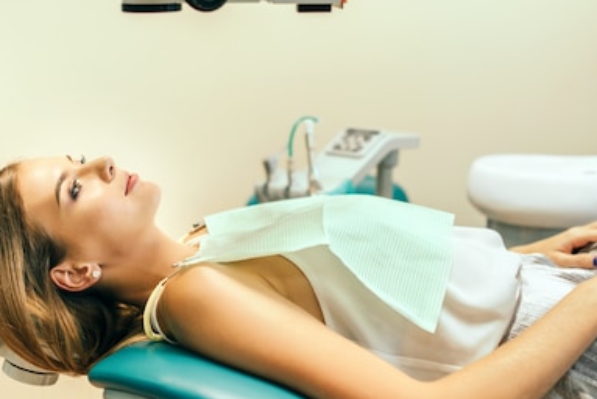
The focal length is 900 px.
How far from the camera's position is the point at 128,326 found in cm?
136

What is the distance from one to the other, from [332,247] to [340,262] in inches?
0.9

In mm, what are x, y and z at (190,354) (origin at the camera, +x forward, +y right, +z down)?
(1037, -124, 179)

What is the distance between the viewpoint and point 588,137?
240 cm

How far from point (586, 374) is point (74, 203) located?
72cm

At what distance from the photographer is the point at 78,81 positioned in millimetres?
2267

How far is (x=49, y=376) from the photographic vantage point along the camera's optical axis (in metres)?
1.22

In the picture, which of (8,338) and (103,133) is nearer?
(8,338)

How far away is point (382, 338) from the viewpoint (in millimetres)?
1174

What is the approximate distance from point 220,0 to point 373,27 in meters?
1.28

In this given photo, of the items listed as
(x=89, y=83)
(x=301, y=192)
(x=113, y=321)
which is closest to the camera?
(x=113, y=321)

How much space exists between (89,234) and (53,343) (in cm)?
16

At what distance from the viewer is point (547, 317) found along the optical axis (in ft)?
3.60

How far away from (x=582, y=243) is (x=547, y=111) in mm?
987

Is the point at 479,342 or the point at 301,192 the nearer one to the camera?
the point at 479,342

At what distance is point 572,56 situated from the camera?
2.35 metres

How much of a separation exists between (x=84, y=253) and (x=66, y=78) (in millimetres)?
1103

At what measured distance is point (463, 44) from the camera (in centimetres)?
232

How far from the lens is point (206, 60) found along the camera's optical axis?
89.6 inches

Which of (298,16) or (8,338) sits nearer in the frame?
(8,338)

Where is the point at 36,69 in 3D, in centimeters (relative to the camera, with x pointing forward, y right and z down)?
(226, -66, -33)

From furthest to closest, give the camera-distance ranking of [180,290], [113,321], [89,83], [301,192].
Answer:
[89,83] → [301,192] → [113,321] → [180,290]

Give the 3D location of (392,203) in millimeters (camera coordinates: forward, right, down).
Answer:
(1332, 138, 6)
